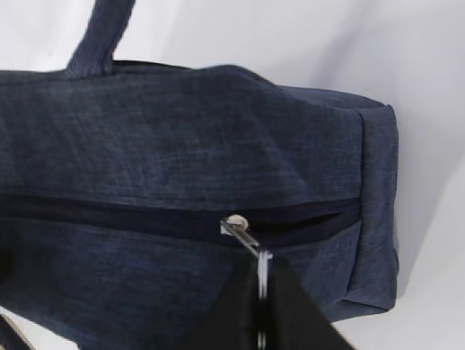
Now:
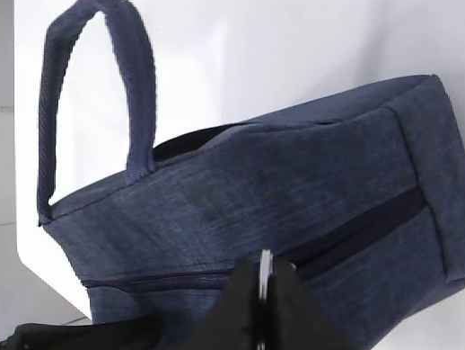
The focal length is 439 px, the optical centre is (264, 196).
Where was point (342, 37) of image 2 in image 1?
[310, 33]
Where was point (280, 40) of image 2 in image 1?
[247, 11]
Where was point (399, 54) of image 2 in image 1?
[358, 71]
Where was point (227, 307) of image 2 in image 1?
on the gripper
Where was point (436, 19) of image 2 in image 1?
[404, 51]
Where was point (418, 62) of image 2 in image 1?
[374, 86]
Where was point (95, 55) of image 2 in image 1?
out of view
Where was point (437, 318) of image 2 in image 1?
hidden
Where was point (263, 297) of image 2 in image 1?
on the gripper
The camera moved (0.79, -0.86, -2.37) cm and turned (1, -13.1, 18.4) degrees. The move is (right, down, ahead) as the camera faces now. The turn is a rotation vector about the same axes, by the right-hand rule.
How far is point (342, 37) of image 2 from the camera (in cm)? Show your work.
In image 1: (310, 33)
Lens distortion: small
Corrected for the turn = (310, 33) rotated by (-1, 13.1, -18.4) degrees = (358, 13)
Disparity in y = 13 - 37 = -24 px
Pixels from centre = 13 - 196 = -183 px
Depth = (focal length * move down - pixels from centre * move ahead) / disparity = (439 * (-0.86) - (-183) * (-2.37)) / (-24) = (-377.54 - 433.71) / (-24) = -811.25 / (-24) = 33.8 cm
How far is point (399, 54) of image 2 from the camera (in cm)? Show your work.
In image 1: (358, 71)
Lens distortion: small
Corrected for the turn = (358, 71) rotated by (-1, 13.1, -18.4) degrees = (420, 30)
Disparity in y = 30 - 54 = -24 px
Pixels from centre = 30 - 196 = -166 px
Depth = (focal length * move down - pixels from centre * move ahead) / disparity = (439 * (-0.86) - (-166) * (-2.37)) / (-24) = (-377.54 - 393.42) / (-24) = -770.96 / (-24) = 32.1 cm
